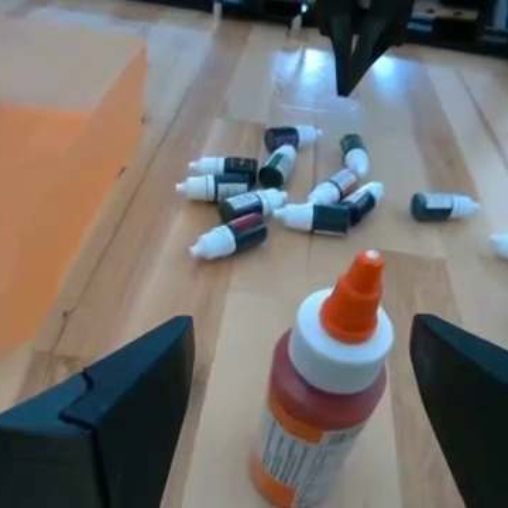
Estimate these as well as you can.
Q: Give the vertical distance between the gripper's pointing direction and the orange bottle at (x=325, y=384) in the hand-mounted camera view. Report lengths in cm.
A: 1.8 cm down
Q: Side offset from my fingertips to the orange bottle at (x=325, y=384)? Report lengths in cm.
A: 0.6 cm right
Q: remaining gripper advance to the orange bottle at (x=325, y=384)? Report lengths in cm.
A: Approx. 0.7 cm
